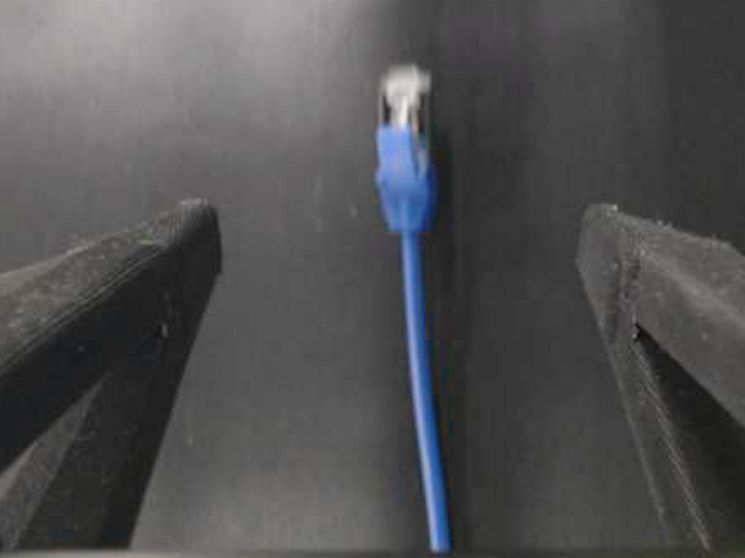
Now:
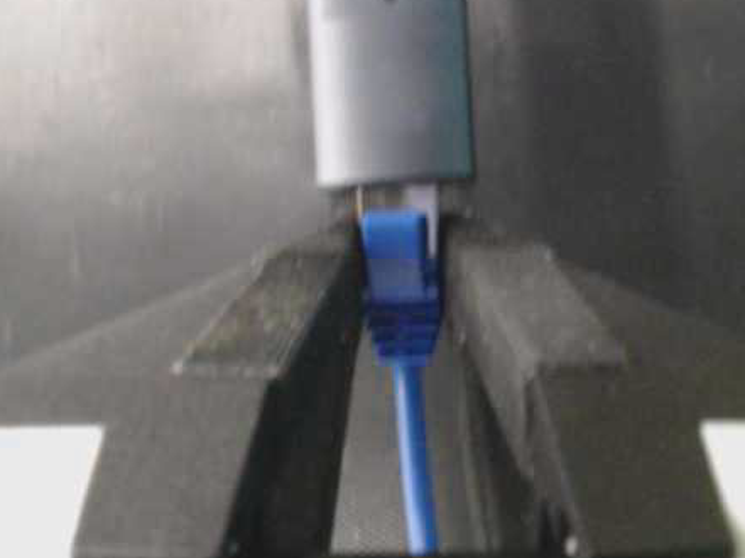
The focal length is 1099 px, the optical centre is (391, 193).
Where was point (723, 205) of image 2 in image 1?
[652, 11]
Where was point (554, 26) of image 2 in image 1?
out of view
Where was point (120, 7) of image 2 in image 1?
out of view
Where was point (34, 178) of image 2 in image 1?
out of view
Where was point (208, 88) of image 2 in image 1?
out of view
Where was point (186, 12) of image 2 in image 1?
out of view
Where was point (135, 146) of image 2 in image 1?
out of view
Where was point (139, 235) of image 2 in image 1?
out of view
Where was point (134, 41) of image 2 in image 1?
out of view
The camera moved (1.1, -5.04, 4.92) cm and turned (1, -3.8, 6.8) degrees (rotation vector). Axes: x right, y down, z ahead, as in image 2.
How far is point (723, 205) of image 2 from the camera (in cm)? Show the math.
Match in image 1: (652, 11)
Lens distortion: small
With the camera's turn undone = (652, 11) rotated by (-1, 3.8, -6.8) degrees = (706, -7)
Disparity in y = -7 - 205 = -212 px
Pixels from centre = -7 - 193 = -200 px
Depth = (focal length · move down - pixels from centre · move ahead) / disparity = (1099 · (-5.04) - (-200) · 4.92) / (-212) = (-5538.96 - (-984)) / (-212) = -4554.96 / (-212) = 21.5 cm
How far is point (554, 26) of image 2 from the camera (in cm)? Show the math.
Match in image 1: out of view, so can't triangulate
Depth by eye ≈ 22.8 cm
